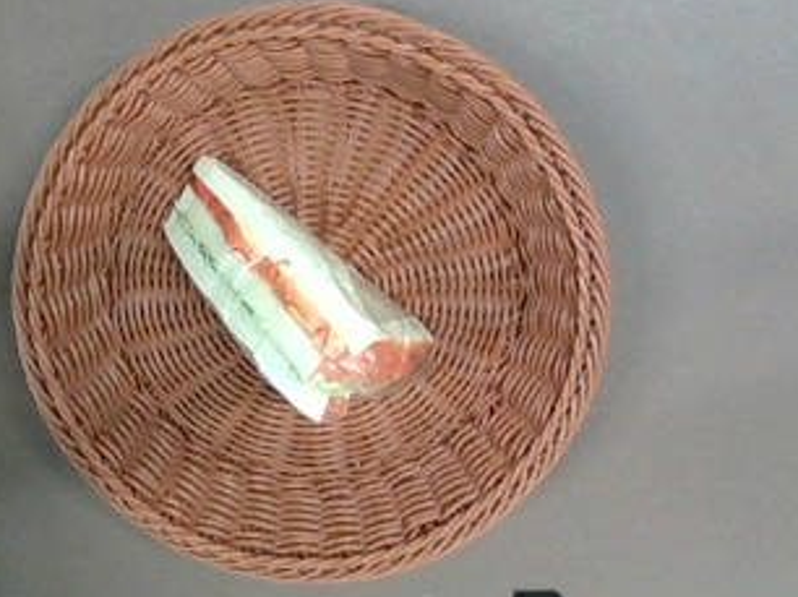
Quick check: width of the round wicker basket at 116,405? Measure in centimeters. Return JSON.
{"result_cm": 29.5}
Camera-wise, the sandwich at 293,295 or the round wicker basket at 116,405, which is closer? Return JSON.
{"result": "sandwich"}
